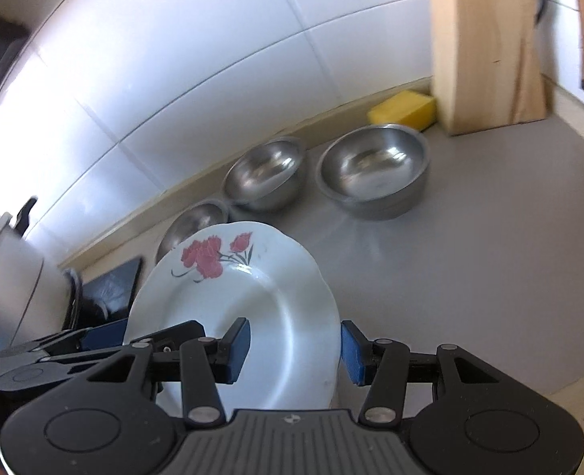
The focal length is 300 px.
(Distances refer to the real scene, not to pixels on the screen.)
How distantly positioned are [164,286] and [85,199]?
41.5 centimetres

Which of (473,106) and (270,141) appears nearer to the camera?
(473,106)

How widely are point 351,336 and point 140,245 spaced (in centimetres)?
48.9

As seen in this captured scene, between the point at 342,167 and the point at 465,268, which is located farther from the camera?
the point at 342,167

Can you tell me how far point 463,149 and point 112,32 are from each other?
0.456 metres

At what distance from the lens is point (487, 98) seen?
26.3cm

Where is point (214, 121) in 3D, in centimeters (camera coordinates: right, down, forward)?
(-10.8, -16.5, 39.3)

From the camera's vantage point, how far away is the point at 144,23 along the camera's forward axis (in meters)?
0.268

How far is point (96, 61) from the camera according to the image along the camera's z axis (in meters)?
0.290

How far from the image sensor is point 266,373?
0.152m

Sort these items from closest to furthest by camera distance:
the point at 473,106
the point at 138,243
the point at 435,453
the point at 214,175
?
the point at 435,453, the point at 473,106, the point at 214,175, the point at 138,243

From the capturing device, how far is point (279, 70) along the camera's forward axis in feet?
1.126

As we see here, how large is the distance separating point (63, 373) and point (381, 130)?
12.79 inches

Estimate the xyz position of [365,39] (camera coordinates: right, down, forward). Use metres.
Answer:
(0.091, -0.253, 0.313)

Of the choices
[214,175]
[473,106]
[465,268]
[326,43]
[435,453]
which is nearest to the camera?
[435,453]

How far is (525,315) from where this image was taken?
0.173 metres

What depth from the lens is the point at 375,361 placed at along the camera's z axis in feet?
0.294

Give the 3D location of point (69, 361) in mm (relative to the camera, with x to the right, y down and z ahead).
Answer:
(-122, 65, 120)

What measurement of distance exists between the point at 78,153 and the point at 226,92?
0.271 m

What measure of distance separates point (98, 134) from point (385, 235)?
0.432m

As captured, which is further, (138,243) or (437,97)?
(138,243)

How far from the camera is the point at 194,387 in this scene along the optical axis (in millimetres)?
64

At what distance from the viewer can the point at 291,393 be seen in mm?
136
